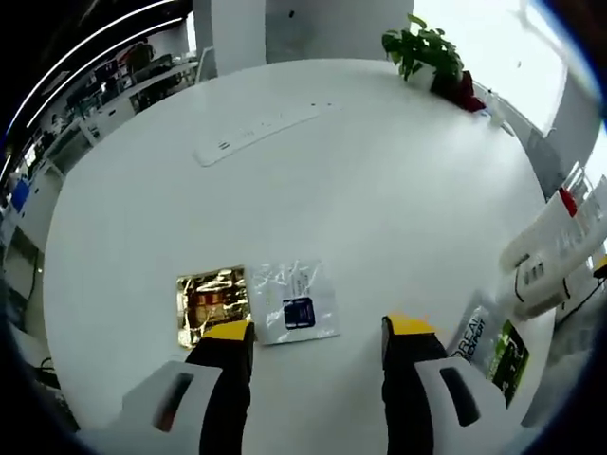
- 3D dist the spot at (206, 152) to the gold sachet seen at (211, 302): 21.5 cm
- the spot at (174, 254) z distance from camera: 16.1 cm
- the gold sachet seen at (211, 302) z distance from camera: 13.9 cm
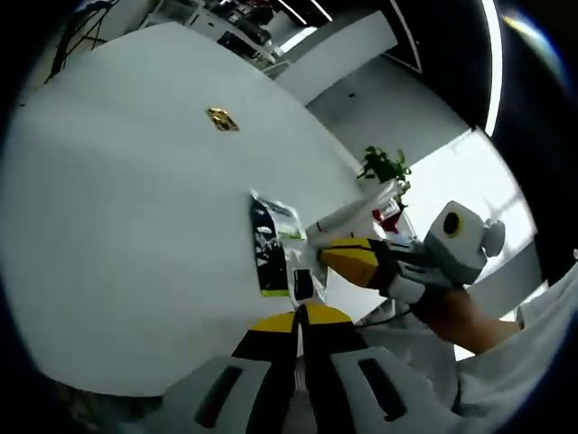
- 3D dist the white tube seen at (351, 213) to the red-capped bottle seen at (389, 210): 9.1 cm
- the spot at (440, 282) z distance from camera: 13.0 cm
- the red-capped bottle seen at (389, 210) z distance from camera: 33.1 cm
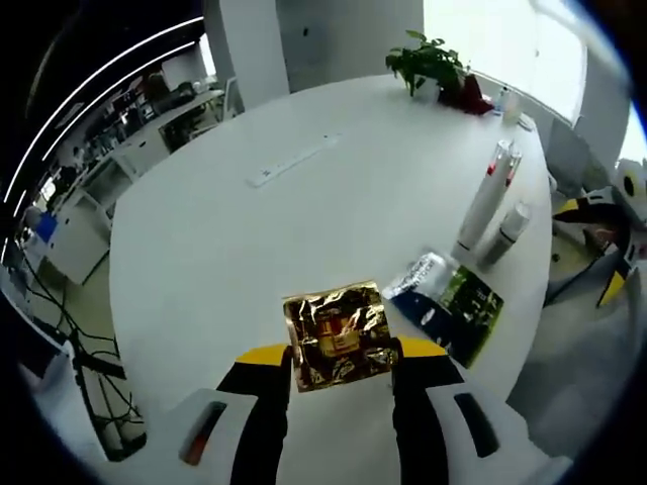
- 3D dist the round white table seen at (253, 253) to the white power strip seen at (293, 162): 25.1 cm
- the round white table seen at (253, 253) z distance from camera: 32.2 cm
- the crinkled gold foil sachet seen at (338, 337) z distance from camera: 11.4 cm
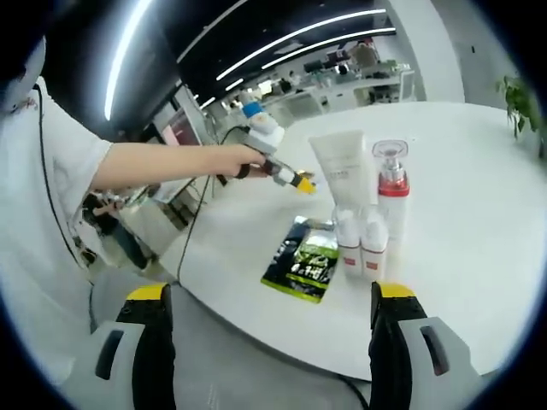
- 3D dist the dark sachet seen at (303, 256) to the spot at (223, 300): 17.0 cm
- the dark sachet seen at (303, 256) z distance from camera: 29.9 cm
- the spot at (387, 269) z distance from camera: 21.0 cm
